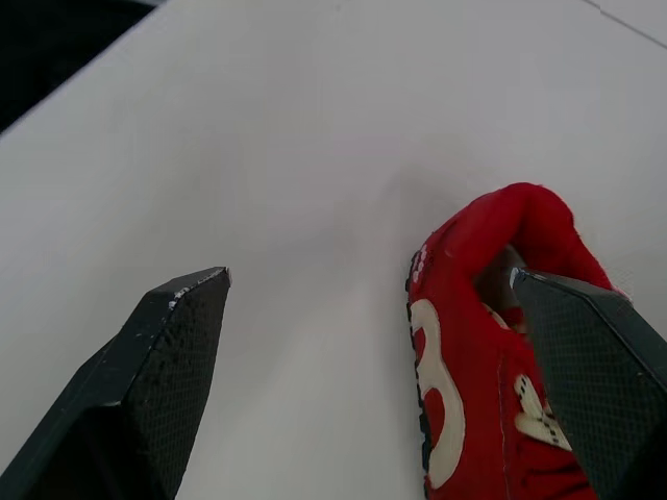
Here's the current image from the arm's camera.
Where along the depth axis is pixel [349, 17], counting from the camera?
21.1 cm

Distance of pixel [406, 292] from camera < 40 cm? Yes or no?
yes

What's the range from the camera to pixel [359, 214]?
17.6 cm

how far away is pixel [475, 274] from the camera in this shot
14.0 cm

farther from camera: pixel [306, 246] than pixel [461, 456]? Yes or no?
yes

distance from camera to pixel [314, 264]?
16.6 cm

